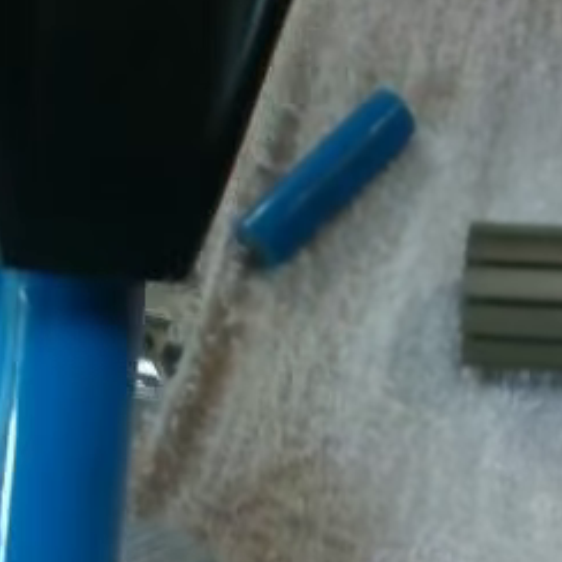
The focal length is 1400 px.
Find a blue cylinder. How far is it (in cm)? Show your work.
Position in the image: (355, 153)
Edge pixels: (250, 251), (404, 105)
Apparent size = sqrt((404 - 250)^2 + (251 - 105)^2) = 212 px
Actual size: about 6.7 cm
Depth = focal length * actual size / apparent size = 1400 * 6.7 / 212 = 44.2 cm
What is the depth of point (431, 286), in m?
0.415
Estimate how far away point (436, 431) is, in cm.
39.2
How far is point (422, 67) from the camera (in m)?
0.454
